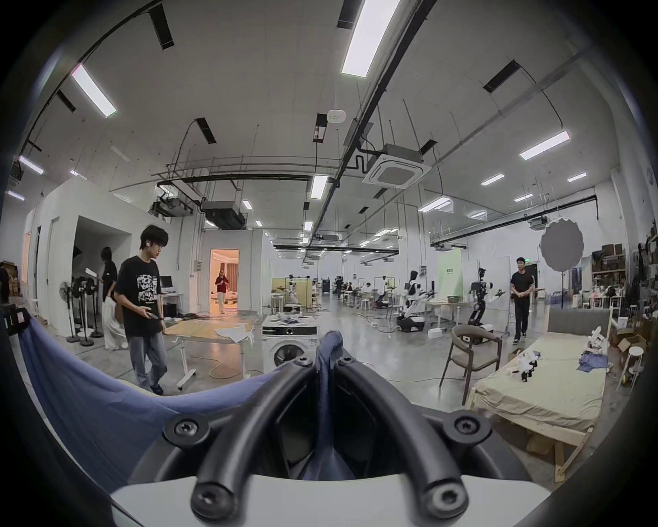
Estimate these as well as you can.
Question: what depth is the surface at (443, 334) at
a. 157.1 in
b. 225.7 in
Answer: a.

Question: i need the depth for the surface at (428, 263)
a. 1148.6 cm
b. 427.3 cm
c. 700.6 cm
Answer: c.

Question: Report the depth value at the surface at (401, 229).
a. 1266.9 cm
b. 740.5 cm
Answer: b.

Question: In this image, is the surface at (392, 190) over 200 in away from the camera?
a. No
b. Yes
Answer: b.

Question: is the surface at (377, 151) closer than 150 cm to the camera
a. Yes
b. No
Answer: b.

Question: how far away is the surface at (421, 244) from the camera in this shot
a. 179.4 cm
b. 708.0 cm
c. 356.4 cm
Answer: b.

